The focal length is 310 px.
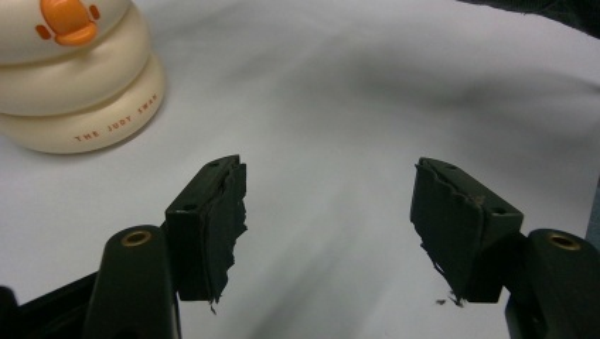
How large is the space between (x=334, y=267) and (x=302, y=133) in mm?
96

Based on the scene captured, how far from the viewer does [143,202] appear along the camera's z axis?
0.592 feet

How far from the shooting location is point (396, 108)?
242 millimetres

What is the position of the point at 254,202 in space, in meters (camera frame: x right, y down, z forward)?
(-0.028, 0.020, 0.187)

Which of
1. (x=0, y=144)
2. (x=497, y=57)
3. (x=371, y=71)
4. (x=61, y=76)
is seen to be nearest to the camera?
(x=61, y=76)

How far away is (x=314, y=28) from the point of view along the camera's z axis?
29.2 centimetres

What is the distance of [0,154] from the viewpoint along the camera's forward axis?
19.0 centimetres

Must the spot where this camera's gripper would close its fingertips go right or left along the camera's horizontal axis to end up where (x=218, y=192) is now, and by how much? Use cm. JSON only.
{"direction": "left", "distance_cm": 3.2}

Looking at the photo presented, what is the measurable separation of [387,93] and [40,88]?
223mm

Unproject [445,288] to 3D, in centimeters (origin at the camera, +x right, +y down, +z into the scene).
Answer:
(7.9, 6.5, 16.8)

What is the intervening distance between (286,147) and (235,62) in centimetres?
9.7

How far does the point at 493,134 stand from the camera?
9.25 inches

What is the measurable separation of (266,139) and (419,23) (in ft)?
0.718

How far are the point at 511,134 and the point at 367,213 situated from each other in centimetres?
14.3

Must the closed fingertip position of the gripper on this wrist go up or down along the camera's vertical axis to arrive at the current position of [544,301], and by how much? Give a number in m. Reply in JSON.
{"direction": "down", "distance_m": 0.016}

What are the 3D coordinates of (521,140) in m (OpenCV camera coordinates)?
(0.170, -0.023, 0.234)

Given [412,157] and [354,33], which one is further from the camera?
[354,33]

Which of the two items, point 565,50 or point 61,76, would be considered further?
point 565,50

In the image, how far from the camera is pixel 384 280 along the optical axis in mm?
167

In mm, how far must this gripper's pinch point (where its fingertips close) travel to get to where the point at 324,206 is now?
77

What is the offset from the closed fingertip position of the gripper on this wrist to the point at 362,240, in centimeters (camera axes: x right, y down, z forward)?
(2.7, 3.4, 6.5)

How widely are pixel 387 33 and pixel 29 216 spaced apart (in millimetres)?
312

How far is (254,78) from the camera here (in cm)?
24.7

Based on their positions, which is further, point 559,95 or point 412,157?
point 559,95

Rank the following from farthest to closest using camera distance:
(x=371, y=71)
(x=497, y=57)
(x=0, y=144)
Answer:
1. (x=497, y=57)
2. (x=371, y=71)
3. (x=0, y=144)

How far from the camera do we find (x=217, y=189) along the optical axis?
8.2 cm

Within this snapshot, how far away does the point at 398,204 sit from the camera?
195mm
